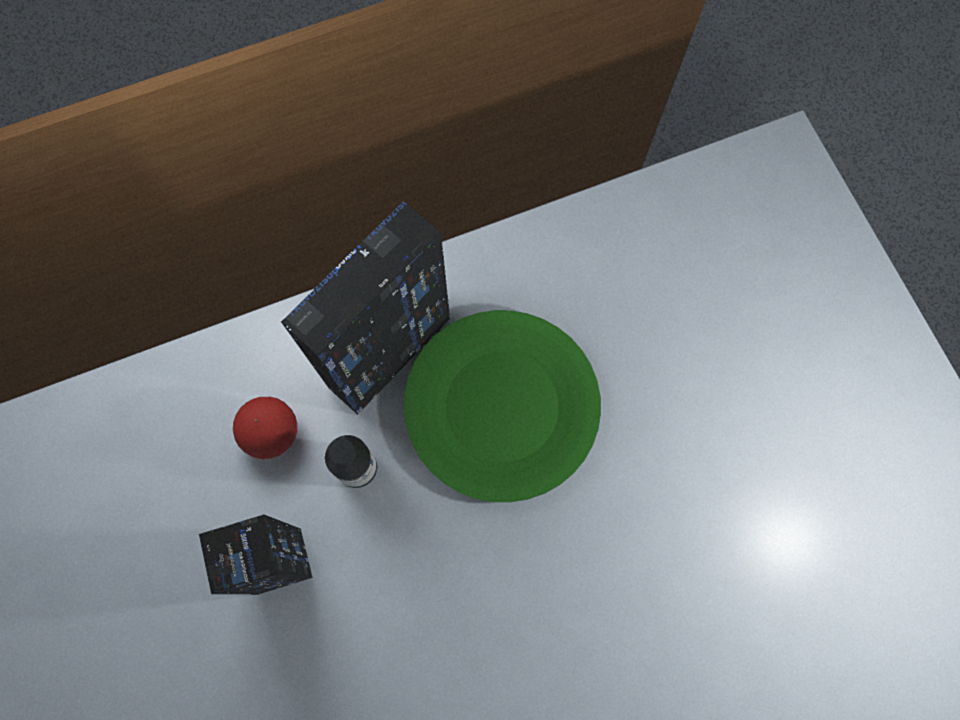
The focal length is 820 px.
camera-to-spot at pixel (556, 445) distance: 111.5 cm
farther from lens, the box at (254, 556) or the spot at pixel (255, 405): the spot at pixel (255, 405)
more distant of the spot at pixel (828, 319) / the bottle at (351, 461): the spot at pixel (828, 319)
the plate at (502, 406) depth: 113.5 cm
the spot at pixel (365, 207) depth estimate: 166.2 cm
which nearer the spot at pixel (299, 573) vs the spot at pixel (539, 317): the spot at pixel (299, 573)
